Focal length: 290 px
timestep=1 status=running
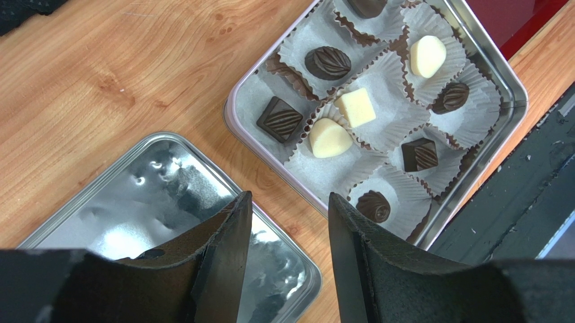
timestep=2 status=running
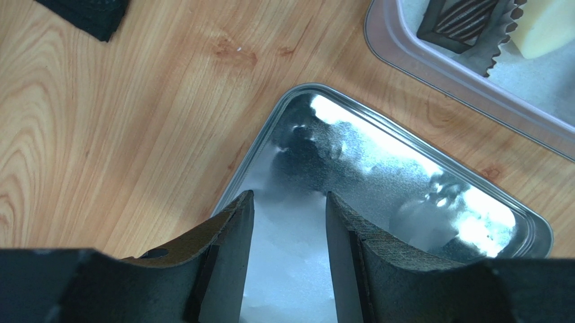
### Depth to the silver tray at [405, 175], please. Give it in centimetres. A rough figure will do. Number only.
18

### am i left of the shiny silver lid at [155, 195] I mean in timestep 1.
nope

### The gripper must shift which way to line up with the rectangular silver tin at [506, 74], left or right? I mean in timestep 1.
right

